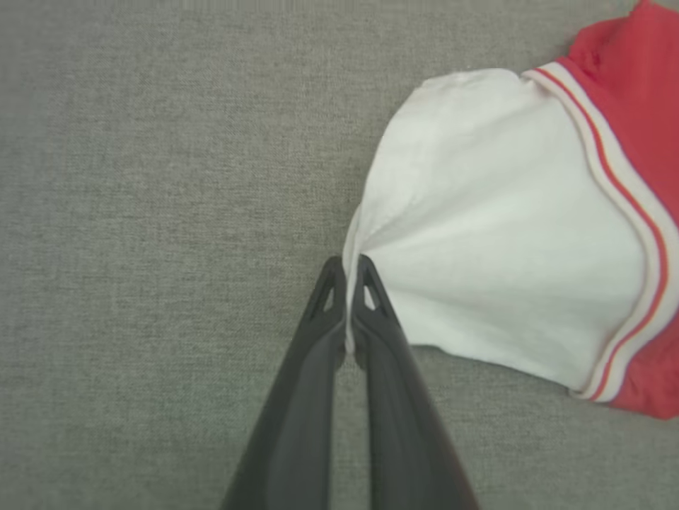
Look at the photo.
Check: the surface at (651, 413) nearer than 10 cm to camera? No.
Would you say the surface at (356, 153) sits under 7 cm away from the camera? No.
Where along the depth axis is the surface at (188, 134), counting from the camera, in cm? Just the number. 14.7
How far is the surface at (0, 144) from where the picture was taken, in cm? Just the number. 14.0
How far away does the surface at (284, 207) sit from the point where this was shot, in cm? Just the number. 14.4
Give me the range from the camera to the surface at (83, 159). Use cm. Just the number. 14.1
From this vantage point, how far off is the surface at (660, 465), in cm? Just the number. 14.4
